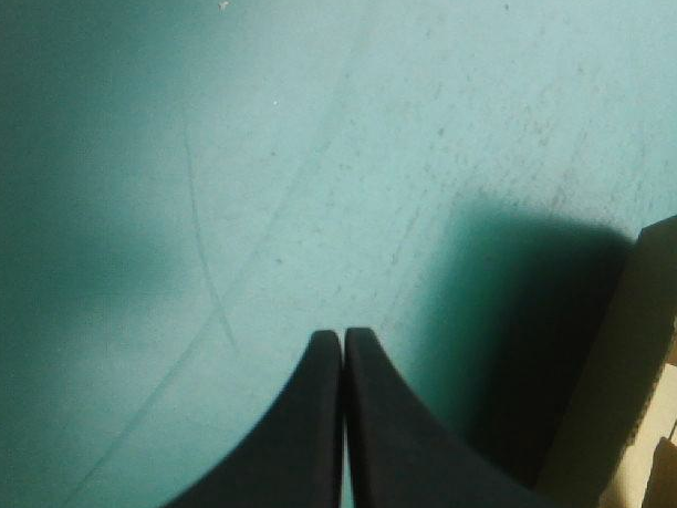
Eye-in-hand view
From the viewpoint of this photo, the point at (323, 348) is 0.11 m away.
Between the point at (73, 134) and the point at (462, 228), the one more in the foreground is the point at (73, 134).
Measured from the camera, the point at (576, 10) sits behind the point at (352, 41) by 0.06 m.
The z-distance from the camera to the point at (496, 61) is 0.30 m.
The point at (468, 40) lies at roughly 0.29 m from the camera.
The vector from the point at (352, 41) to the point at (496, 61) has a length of 0.09 m.
